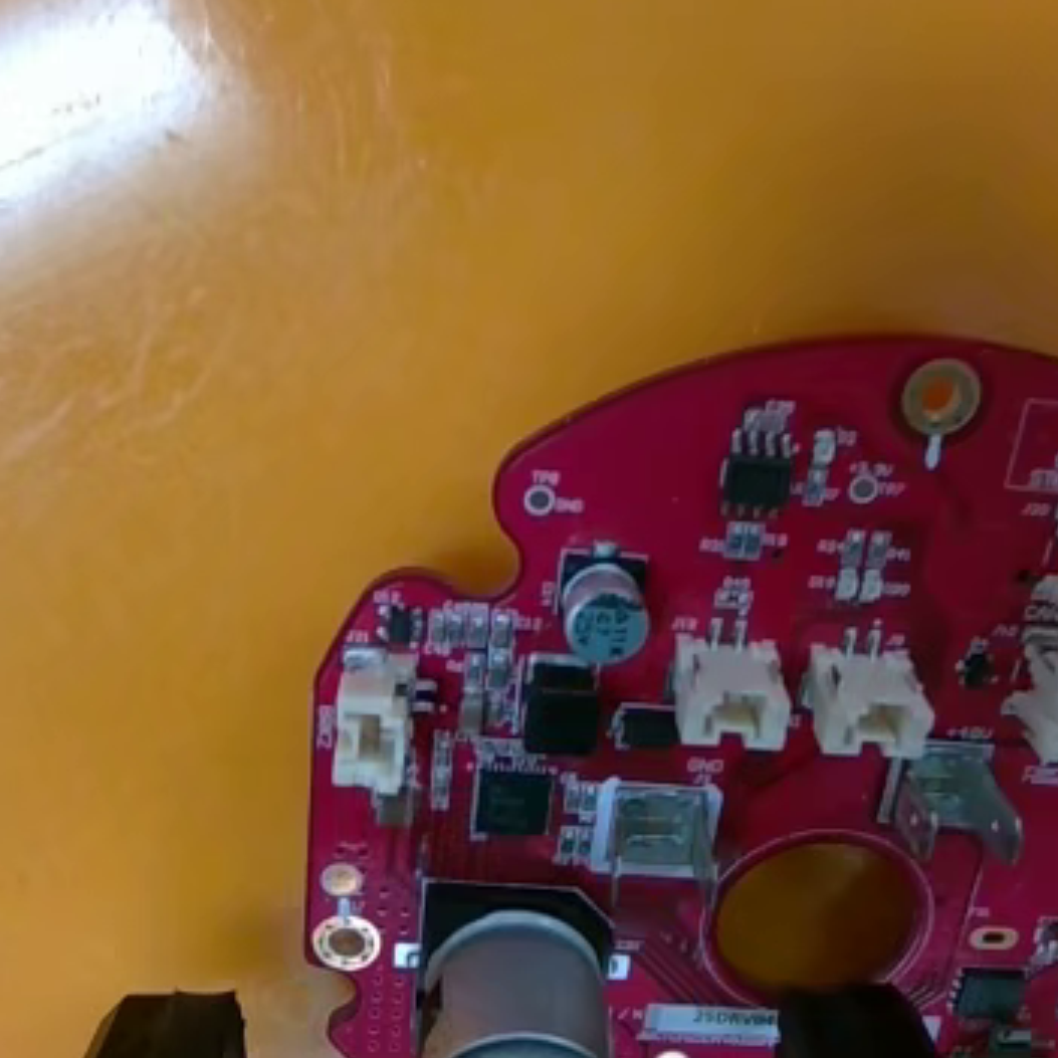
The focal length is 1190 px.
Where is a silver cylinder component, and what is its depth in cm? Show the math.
Pixel: (516, 1056)
Opposite edges: (423, 1047), (607, 1047)
Span in the image = 607 - 423 = 184 px
Physical span ~ 1.4 cm
Distance from the camera = focal length * physical span / span in the image = 1190 * 1.4 / 184 = 9.1 cm
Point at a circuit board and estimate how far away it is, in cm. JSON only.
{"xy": [972, 634], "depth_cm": 9.6}
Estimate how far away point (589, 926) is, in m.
0.103
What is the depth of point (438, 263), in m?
0.101
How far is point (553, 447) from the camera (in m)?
0.089
